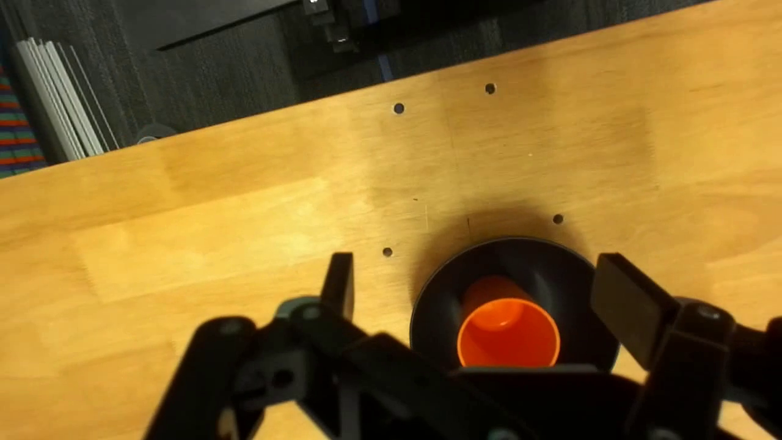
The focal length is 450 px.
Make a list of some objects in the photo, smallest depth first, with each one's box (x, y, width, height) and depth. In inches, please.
1. black bowl: [410, 237, 209, 135], 15.7 in
2. orange cup: [457, 276, 103, 92], 16.0 in

